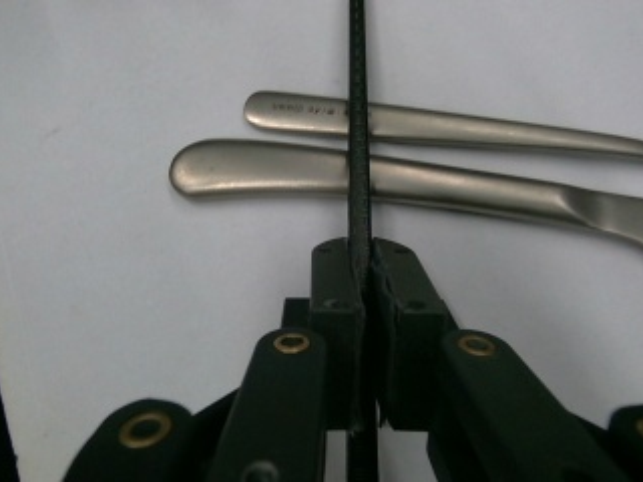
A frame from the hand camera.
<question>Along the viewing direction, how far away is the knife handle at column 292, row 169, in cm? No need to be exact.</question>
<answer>12 cm</answer>
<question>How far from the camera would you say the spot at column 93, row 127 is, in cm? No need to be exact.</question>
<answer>13 cm</answer>
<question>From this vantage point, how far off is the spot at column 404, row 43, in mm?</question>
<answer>139 mm</answer>
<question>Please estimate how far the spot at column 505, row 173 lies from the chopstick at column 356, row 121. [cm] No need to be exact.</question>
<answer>4 cm</answer>
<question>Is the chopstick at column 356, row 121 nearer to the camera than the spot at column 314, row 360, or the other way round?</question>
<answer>the spot at column 314, row 360</answer>
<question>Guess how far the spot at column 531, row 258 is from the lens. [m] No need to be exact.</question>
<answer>0.12 m</answer>
